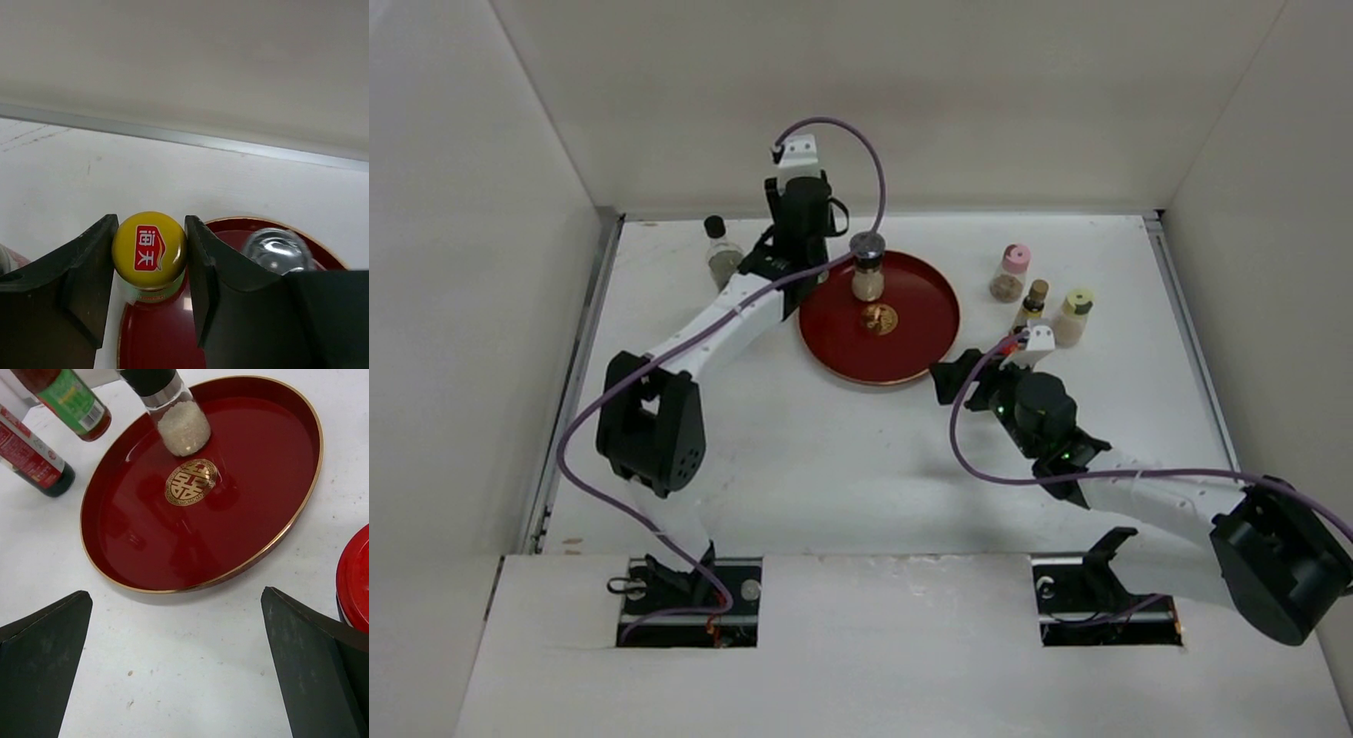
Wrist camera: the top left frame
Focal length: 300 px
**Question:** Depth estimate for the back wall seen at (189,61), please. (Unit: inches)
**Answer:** 13.9

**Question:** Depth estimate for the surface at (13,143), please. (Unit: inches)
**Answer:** 16.8

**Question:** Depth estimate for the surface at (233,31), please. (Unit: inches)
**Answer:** 12.2

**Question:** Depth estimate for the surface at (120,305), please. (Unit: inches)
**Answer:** 13.7

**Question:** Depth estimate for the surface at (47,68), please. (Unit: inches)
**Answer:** 15.5

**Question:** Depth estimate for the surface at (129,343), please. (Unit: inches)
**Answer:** 12.7

